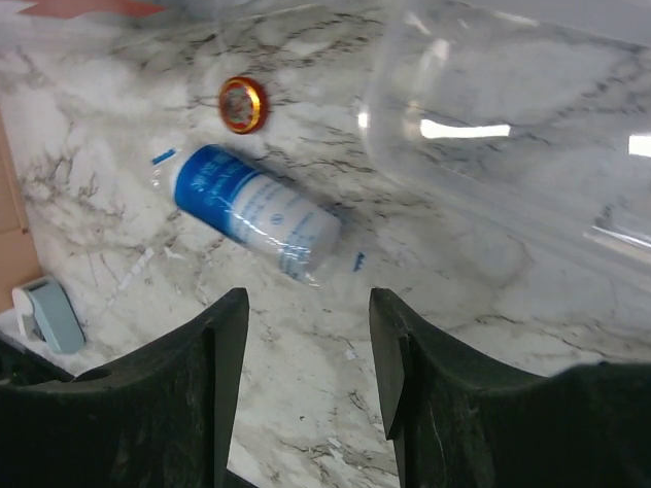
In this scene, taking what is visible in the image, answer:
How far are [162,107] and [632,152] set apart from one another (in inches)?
8.47

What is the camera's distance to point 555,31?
0.128 m

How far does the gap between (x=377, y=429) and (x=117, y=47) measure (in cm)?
25.6

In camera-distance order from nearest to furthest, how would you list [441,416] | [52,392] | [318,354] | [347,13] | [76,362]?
[52,392], [441,416], [347,13], [318,354], [76,362]

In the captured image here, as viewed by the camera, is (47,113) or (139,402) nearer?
(139,402)

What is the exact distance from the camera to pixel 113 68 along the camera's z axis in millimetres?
230

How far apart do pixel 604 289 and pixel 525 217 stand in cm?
3.8

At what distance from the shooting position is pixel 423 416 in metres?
0.075

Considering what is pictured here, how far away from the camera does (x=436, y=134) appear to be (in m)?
0.157

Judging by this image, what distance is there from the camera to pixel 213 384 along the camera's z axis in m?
0.100

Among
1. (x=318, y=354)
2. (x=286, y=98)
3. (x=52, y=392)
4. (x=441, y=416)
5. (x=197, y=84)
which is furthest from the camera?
(x=318, y=354)

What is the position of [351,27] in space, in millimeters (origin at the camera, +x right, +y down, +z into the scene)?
(10, -85, 159)

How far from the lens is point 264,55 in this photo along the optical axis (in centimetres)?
18.2

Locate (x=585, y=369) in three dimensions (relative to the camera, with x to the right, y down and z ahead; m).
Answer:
(0.023, 0.011, 0.035)

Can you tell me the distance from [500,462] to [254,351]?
8.42 inches

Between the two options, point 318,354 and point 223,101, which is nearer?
point 223,101

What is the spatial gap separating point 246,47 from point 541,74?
4.87 inches

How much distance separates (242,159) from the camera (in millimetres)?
206

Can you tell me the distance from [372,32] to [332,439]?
0.219 metres

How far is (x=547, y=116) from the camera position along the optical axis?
13.7 centimetres

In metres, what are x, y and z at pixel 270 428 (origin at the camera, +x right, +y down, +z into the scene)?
(-0.037, 0.124, 0.270)

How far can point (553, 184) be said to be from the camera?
14.3 cm

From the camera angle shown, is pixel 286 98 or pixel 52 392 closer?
pixel 52 392
